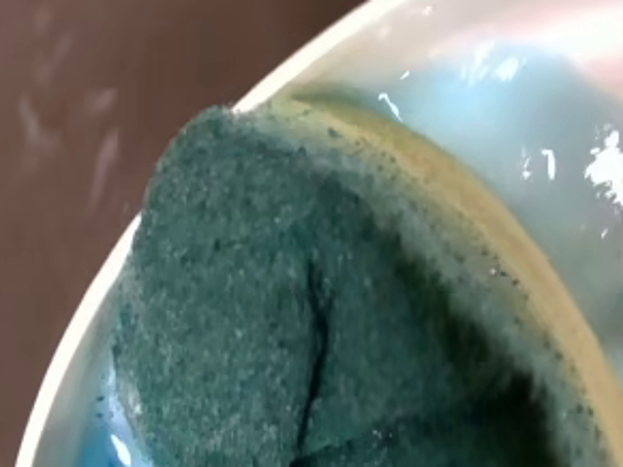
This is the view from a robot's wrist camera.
- How far back from the lens is the green-and-yellow sponge at pixel (369, 365)? Answer in a sentence.
- The camera sees the green-and-yellow sponge at pixel (369, 365) at a depth of 0.090 meters.
- Pixel (73, 101) closer than 0.19 meters to the lens? (Y/N)
- Y
- Given 0.058 meters, is pixel (238, 153) nearer the camera than that? (Y/N)
- N
- What's the depth to pixel (195, 193)? Answer in a sentence.
- Pixel (195, 193) sits 0.088 meters from the camera.
- In this picture, how far from the camera is pixel (504, 410)? Answer in a sentence.
- Seen from the camera, pixel (504, 410) lies at a depth of 0.094 meters.
